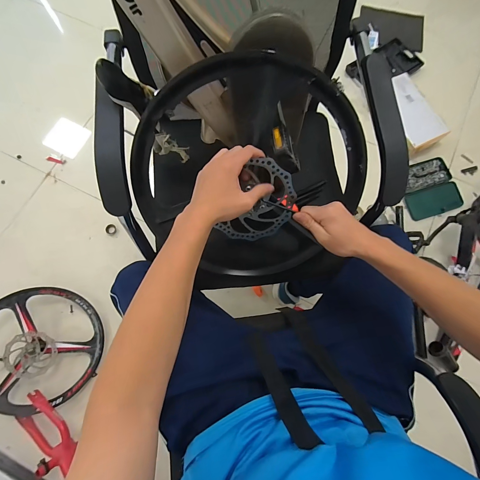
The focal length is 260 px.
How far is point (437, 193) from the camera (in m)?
1.115
